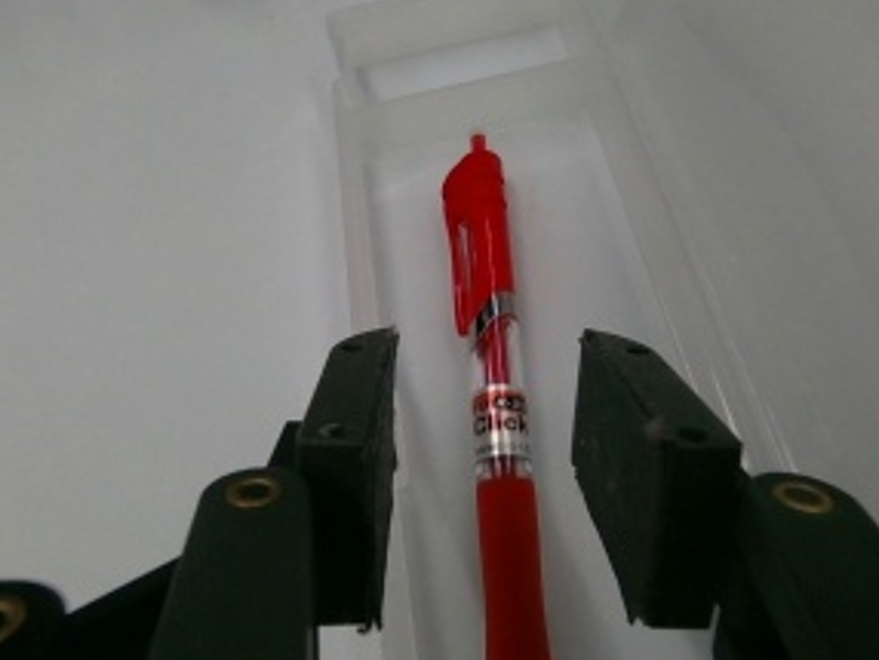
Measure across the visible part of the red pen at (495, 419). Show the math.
Physical span ≈ 1.1 cm
Endpoints: (473, 421), (525, 417)
Apparent span = √((525 − 473)² + (421 − 417)²) = 52 px
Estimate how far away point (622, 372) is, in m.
0.087
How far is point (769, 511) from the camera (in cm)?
6.6
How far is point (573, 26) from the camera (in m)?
0.207
